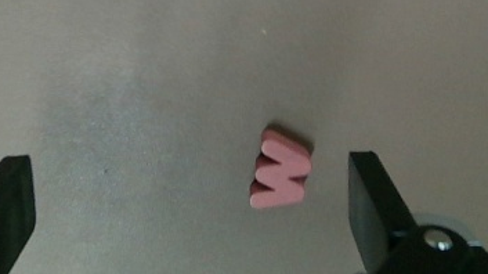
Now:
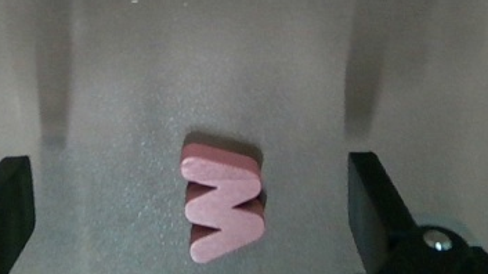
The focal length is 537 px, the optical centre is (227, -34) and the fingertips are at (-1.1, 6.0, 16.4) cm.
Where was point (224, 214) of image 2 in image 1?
[280, 181]
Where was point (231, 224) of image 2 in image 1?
[282, 188]
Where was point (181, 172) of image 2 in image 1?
[261, 148]
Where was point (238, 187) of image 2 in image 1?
[295, 166]
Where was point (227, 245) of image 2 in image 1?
[275, 201]
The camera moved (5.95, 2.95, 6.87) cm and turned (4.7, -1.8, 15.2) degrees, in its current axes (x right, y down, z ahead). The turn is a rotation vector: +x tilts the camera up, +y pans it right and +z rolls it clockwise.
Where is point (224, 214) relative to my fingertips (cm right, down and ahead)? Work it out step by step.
Match in image 1: (280, 181)
Lens distortion: small
Without the rotation = (280, 181) rotated by (-4.7, 1.8, -15.2) degrees = (362, 210)
Disparity in x = 362 - 224 = 138 px
Pixels from centre = 362 - 227 = 135 px
Depth = (focal length * move right - pixels from centre * move ahead) / disparity = (537 * 5.95 - 135 * 6.87) / 138 = (3195.15 - 927.45) / 138 = 2267.7 / 138 = 16.4 cm
Right of the camera = (x - centre x) * depth / focal length = (224 - 227) * 16.4 / 537 = -0.1 cm
Down from the camera = (y - centre y) * depth / focal length = (214 - (-34)) * 16.4 / 537 = 7.6 cm
From the fingertips = (right, down, depth) - fingertips = (-0.1, 7.6, 16.4) - (-1.1, 6.0, 16.4) = (1.0, 1.6, 0.0) cm
Is that point where the fingertips would close? maybe
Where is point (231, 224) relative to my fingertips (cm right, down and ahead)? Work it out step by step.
Match in image 1: (282, 188)
Lens distortion: small
Without the rotation = (282, 188) rotated by (-4.7, 1.8, -15.2) degrees = (366, 217)
Disparity in x = 366 - 231 = 135 px
Pixels from centre = 366 - 227 = 139 px
Depth = (focal length * move right - pixels from centre * move ahead) / disparity = (537 * 5.95 - 139 * 6.87) / 135 = (3195.15 - 954.93) / 135 = 2240.22 / 135 = 16.6 cm
Right of the camera = (x - centre x) * depth / focal length = (231 - 227) * 16.6 / 537 = 0.1 cm
Down from the camera = (y - centre y) * depth / focal length = (224 - (-34)) * 16.6 / 537 = 8.0 cm
From the fingertips = (right, down, depth) - fingertips = (0.1, 8.0, 16.6) - (-1.1, 6.0, 16.4) = (1.2, 2.0, 0.2) cm
Is that point where the fingertips would close? no
